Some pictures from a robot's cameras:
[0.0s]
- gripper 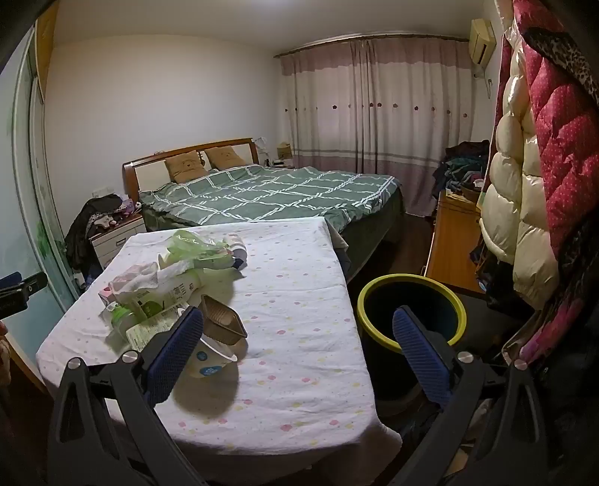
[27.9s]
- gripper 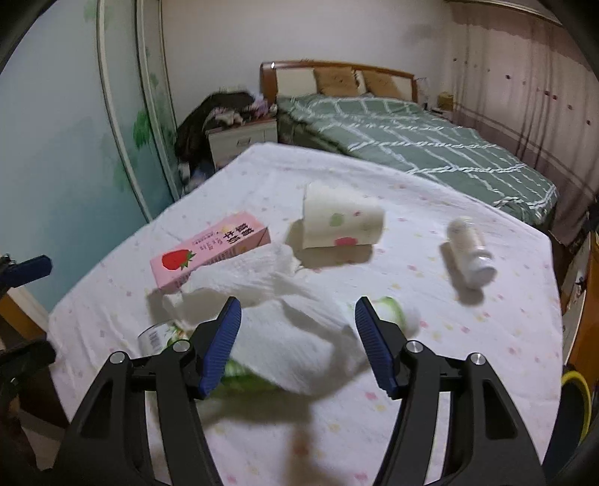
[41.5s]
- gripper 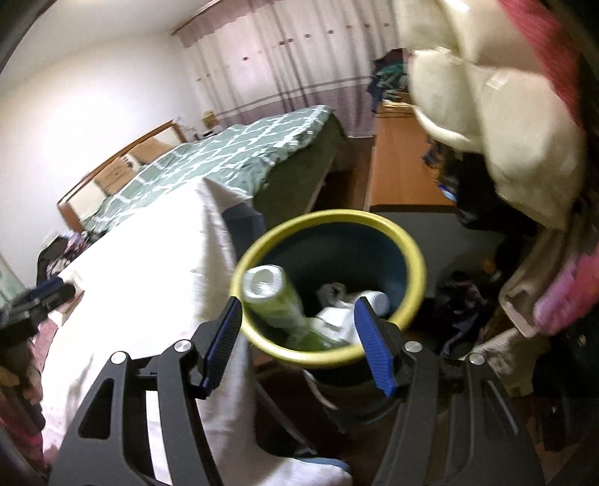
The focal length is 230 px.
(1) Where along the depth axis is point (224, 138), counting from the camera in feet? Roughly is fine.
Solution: 6 feet.
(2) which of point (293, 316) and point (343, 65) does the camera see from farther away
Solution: Point (343, 65).
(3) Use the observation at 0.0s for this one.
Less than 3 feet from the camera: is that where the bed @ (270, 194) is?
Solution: No.
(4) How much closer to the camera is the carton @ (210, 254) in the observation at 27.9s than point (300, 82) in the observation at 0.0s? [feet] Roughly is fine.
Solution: 9 feet.
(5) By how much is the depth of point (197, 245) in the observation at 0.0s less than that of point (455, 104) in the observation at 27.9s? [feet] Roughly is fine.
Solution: 6 feet.
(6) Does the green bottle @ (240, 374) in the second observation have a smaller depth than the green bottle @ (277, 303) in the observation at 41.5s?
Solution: Yes.
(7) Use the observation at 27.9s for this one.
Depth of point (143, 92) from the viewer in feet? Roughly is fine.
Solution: 3 feet.
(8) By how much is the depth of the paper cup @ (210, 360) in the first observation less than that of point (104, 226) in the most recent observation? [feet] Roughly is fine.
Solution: 4 feet.
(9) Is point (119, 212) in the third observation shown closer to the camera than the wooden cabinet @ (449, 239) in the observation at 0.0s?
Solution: No.
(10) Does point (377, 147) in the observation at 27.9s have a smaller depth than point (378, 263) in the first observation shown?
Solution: Yes.
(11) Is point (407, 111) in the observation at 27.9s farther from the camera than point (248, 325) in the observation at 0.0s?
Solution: Yes.
